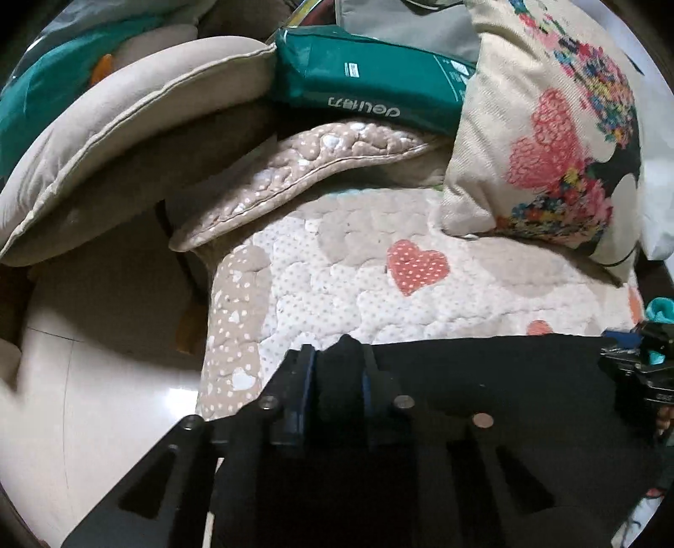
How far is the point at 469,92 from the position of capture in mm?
141

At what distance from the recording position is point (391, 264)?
159 mm

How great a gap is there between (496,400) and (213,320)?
0.179 m

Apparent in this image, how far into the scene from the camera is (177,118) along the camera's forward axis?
0.118 meters

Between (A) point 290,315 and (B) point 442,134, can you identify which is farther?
(B) point 442,134

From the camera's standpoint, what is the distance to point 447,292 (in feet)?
0.502

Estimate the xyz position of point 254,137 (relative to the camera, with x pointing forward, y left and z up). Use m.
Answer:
(0.175, 0.065, 0.116)

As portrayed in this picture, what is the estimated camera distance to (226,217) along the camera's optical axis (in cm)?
16.1

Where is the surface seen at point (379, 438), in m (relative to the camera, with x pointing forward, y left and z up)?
(0.064, -0.012, -0.044)

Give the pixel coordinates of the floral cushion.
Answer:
(546, 139)

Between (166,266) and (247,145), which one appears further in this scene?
(166,266)

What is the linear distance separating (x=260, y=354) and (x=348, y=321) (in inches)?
1.99

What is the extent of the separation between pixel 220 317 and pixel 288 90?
178 millimetres

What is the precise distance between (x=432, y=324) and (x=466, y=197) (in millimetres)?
103

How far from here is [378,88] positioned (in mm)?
161

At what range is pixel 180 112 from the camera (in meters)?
0.116

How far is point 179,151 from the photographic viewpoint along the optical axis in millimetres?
139

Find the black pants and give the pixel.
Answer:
[484,379]

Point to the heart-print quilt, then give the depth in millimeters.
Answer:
(358,286), 150 millimeters

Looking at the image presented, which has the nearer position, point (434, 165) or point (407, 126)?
point (407, 126)
